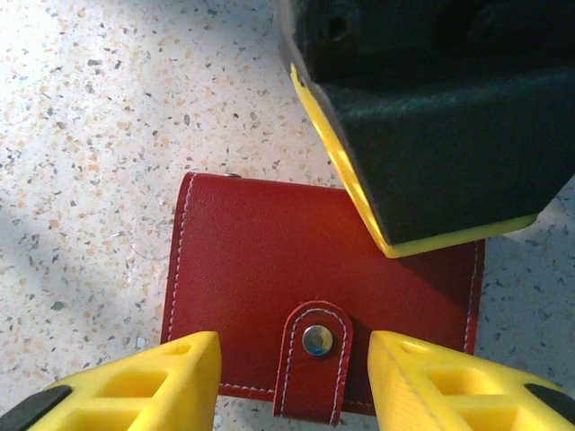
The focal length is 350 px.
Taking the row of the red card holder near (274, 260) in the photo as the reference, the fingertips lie below it.
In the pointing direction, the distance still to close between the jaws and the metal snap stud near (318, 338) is 1.4cm.
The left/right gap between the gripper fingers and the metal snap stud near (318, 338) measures 0.8cm right.
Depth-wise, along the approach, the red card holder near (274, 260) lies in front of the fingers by 3.1cm.
